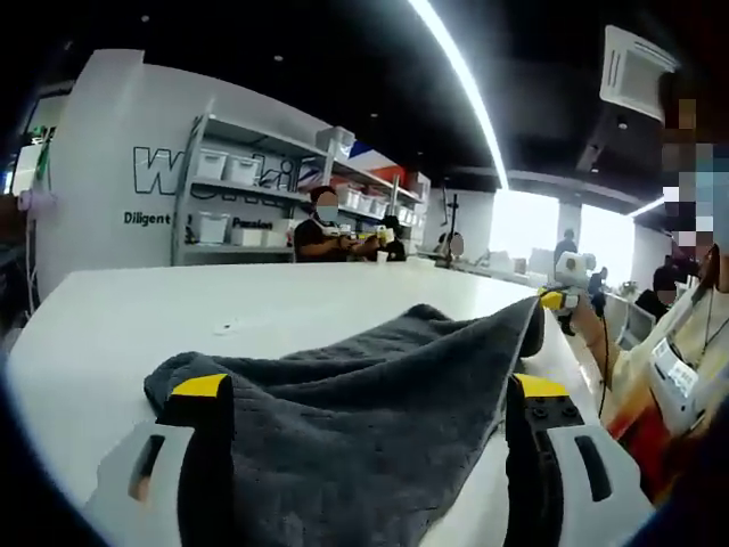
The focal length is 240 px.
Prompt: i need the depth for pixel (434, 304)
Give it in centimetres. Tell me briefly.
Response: The camera is 73 centimeters from pixel (434, 304).

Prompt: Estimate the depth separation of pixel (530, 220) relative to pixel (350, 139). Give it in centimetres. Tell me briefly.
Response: About 209 centimeters further away.

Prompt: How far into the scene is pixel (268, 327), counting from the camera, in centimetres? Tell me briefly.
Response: Depth: 40 centimeters.

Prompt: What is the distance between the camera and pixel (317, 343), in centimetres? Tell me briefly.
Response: The depth is 38 centimeters.

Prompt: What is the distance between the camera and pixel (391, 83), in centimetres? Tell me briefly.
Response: Pixel (391, 83) sits about 227 centimeters away.

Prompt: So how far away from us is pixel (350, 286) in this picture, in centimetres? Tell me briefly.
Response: Depth: 84 centimeters.

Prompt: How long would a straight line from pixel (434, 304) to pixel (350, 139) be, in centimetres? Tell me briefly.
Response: I'd say 278 centimeters.

